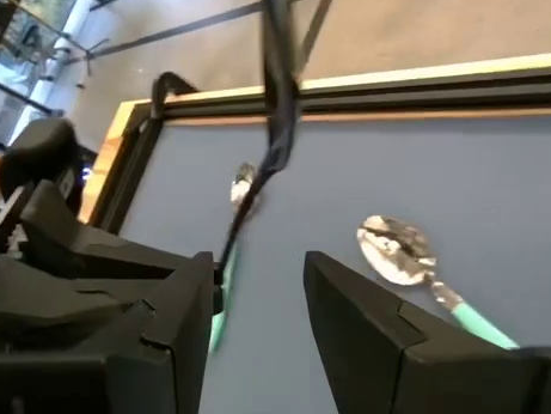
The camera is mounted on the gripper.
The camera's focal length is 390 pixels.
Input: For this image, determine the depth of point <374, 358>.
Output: 72 millimeters
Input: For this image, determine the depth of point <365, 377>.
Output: 75 millimeters
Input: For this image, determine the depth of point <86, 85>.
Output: 3023 millimeters
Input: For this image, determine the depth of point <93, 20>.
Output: 3489 millimeters
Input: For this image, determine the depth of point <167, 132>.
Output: 569 millimeters
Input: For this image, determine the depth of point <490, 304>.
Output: 252 millimeters
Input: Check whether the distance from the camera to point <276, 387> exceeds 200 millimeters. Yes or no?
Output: yes
